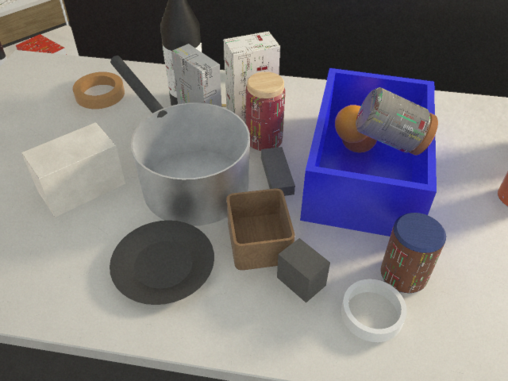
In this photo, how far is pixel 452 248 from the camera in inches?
33.22

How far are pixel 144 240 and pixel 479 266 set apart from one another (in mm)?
545

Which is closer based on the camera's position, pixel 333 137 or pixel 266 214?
pixel 266 214

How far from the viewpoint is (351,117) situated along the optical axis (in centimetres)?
88.9

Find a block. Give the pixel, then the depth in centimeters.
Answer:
[278, 170], 93.9 centimeters

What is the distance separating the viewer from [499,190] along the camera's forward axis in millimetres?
916

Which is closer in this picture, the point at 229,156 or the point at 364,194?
the point at 364,194

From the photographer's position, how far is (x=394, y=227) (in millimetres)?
735

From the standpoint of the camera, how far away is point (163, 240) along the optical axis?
846 millimetres

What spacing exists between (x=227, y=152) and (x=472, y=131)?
51.3 centimetres

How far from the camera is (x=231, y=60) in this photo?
3.121 feet

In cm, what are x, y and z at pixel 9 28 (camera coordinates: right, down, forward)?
(-142.8, -94.2, 296.9)

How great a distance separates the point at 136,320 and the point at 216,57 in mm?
992

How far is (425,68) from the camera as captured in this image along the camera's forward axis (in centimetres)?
145.4

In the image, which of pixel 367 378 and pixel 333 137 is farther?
pixel 333 137

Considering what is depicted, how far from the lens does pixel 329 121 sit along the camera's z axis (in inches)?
42.25

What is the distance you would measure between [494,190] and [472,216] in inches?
3.35

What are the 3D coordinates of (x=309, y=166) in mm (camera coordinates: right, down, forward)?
(88, -38, 805)

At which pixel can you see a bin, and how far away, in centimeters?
[258, 225], 87.1 centimeters
